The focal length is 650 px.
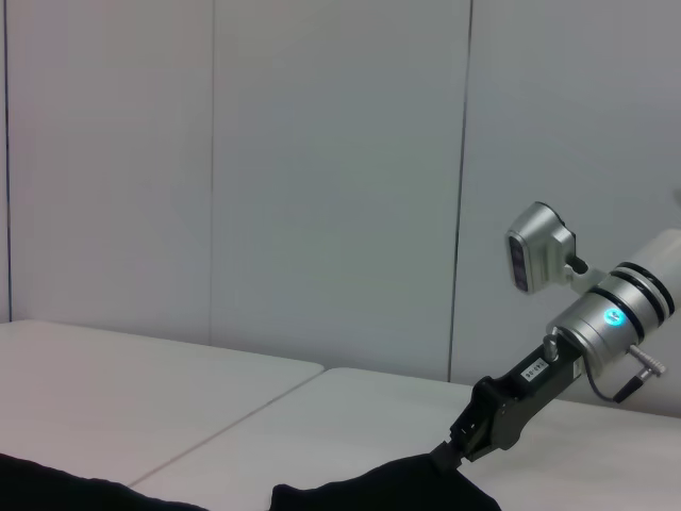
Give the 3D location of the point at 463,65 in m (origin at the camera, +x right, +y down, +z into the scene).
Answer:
(0.170, -0.254, 0.852)

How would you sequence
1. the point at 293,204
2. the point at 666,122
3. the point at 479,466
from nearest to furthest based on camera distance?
the point at 479,466
the point at 666,122
the point at 293,204

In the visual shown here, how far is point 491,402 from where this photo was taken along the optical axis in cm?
52.5

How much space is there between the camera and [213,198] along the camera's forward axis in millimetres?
1002

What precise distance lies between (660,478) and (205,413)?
45.6 centimetres

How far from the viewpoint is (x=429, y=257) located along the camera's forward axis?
893 mm

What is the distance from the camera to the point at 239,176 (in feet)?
3.225

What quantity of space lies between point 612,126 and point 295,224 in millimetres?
442

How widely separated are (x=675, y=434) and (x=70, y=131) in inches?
38.13

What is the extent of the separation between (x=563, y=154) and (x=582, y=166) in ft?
0.089

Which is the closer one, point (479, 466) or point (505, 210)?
point (479, 466)

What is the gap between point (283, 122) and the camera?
950mm

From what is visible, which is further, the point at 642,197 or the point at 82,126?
the point at 82,126

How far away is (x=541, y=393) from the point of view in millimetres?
534

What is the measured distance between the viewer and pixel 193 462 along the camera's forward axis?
594mm

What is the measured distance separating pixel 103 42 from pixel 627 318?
875 millimetres

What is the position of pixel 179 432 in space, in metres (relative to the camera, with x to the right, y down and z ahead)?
(-0.156, 0.176, 0.662)

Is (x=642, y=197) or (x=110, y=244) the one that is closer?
(x=642, y=197)

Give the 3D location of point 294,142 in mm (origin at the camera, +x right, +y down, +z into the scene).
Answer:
(-57, -172, 947)

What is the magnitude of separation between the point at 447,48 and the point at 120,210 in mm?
571

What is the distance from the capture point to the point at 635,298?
55.7 centimetres

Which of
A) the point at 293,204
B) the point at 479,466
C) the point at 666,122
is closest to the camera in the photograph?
the point at 479,466

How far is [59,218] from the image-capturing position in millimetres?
1101
